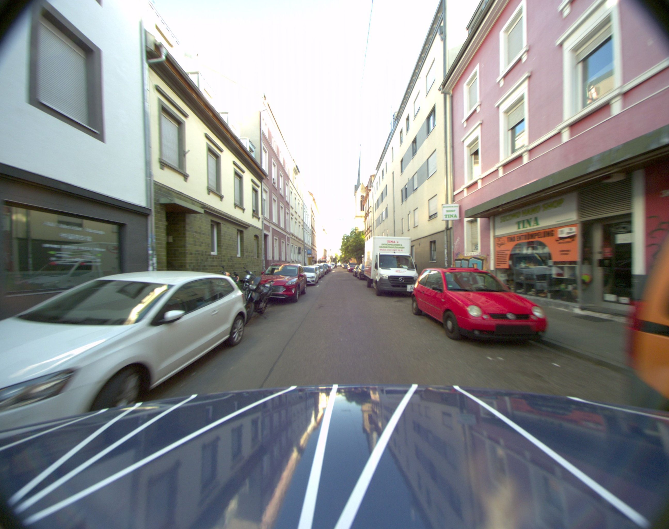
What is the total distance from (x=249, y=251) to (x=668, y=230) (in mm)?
15746

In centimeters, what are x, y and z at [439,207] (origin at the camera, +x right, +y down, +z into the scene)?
(635, -366, 1443)

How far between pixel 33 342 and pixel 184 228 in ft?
24.2

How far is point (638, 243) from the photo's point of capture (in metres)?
4.75

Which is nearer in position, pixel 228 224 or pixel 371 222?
pixel 228 224

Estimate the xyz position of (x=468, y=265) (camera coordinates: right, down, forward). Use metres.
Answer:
(6.29, -0.09, 11.13)

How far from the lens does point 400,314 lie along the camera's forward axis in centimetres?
788

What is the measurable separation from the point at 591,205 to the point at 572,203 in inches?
17.5

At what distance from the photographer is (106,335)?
248 centimetres

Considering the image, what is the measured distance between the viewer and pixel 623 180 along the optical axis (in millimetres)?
4878

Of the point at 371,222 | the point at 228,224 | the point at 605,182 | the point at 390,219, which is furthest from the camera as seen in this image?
the point at 371,222

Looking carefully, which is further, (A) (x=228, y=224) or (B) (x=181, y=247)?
(A) (x=228, y=224)

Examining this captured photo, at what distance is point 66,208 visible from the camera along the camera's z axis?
4.93 meters

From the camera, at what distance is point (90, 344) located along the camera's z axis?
2318 millimetres

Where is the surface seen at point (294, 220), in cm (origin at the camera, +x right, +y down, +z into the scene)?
(-532, -604, 3037)

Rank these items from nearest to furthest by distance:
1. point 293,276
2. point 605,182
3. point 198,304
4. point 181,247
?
1. point 198,304
2. point 605,182
3. point 181,247
4. point 293,276

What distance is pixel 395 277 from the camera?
35.2 feet

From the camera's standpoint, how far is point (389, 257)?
39.9 ft

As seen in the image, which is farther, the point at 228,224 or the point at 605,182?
the point at 228,224

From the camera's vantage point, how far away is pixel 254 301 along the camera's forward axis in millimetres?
6372

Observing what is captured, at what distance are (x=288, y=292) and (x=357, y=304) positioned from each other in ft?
9.39

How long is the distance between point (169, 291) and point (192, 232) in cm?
694

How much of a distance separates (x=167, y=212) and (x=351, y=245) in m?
58.3
